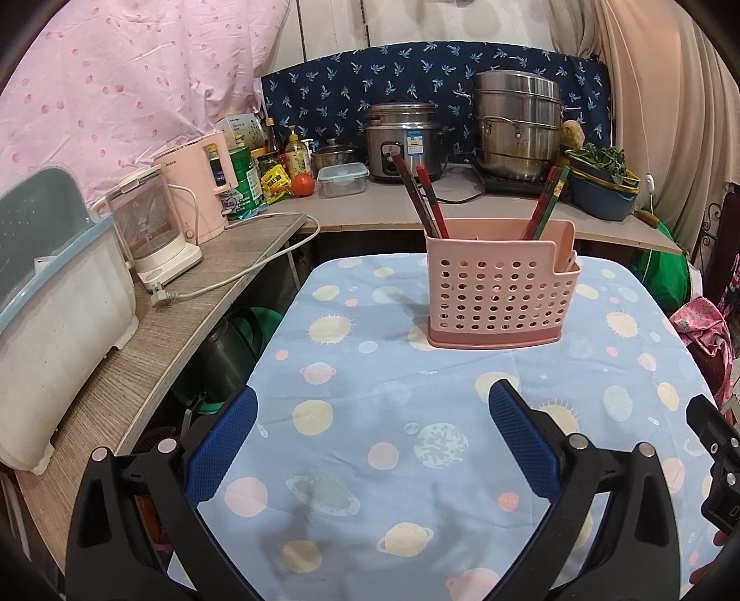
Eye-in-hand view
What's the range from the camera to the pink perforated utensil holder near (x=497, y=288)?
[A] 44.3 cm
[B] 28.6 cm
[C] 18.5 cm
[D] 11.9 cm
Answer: B
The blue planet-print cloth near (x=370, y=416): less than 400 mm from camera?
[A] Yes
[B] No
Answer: A
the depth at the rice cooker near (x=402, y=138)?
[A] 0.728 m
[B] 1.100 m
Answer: A
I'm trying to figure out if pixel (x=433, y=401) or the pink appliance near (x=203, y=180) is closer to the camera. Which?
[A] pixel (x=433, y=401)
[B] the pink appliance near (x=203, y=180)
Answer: A
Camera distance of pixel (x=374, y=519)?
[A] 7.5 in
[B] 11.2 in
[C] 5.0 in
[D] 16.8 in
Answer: A
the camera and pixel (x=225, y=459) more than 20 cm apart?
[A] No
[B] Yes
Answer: A
